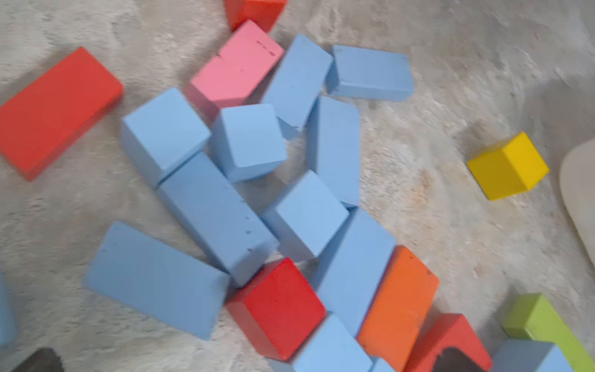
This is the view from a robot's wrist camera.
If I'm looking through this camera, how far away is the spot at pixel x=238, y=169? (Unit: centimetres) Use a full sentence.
Seen from the camera, the spot at pixel x=238, y=169 lies at a depth of 18.1cm.

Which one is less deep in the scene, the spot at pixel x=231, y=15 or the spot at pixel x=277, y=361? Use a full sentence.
Looking at the spot at pixel x=231, y=15 and the spot at pixel x=277, y=361, what sits nearer the lens is the spot at pixel x=277, y=361.

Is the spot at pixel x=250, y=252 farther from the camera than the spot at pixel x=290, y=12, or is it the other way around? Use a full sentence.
Ranking the spot at pixel x=250, y=252 and the spot at pixel x=290, y=12 by depth, the farther comes out as the spot at pixel x=290, y=12.

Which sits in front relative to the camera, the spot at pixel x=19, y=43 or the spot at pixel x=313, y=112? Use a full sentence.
Comparing how far the spot at pixel x=19, y=43 and the spot at pixel x=313, y=112 are from the camera, the nearer is the spot at pixel x=19, y=43.

